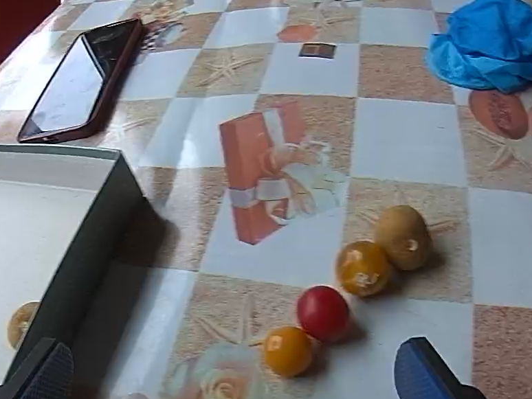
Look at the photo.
Measuring how far the red tomato at x=322, y=312 is from the greenish fruit at x=406, y=236, with the tape's end hooked on the red tomato at x=322, y=312, which way does the tape run across the photo: right or left?
(1) left
(2) right
Answer:
(2)
If a ripple spread out evenly in all directions from the camera, which object would it pass second, the phone or the greenish fruit at x=406, y=236?
(1) the greenish fruit
(2) the phone
Answer:
(2)
If you subtract the horizontal image position of the phone from that of the yellow fruit at x=288, y=349, measured from the left edge, is the result positive?
(1) no
(2) yes
Answer:
(2)
Is the claim 'the phone is nearer the camera than the red tomato at x=322, y=312' true?
(1) no
(2) yes
Answer:
(1)
If you swept your eyes up from the bottom edge of the picture, which of the greenish fruit at x=406, y=236 or the phone would you come to first?
(1) the greenish fruit
(2) the phone
Answer:
(1)
If the photo were rotated 180 degrees, which side of the yellow fruit at x=288, y=349 would the phone be on, right or left?
(1) right
(2) left
Answer:
(1)
